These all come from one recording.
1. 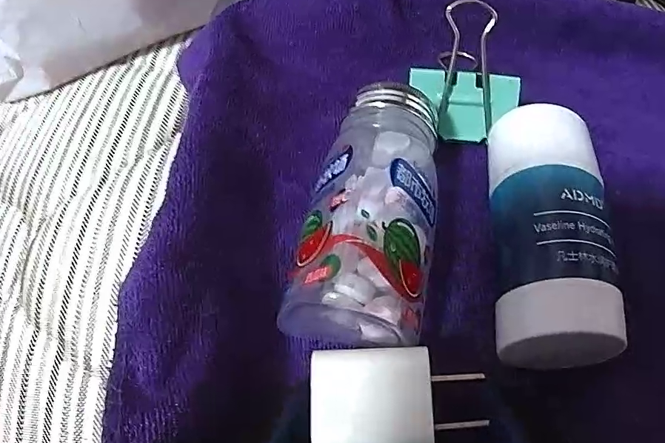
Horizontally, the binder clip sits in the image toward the right.
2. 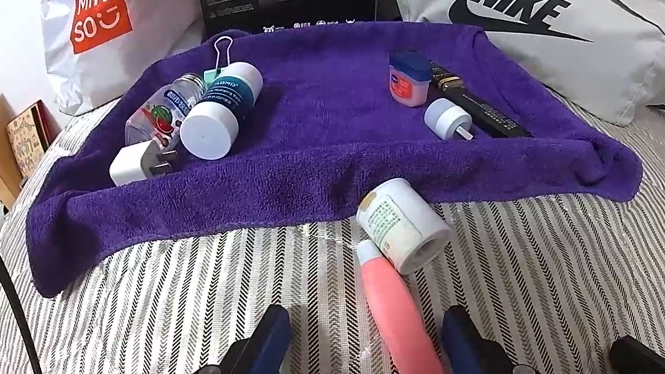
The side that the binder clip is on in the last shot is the left.
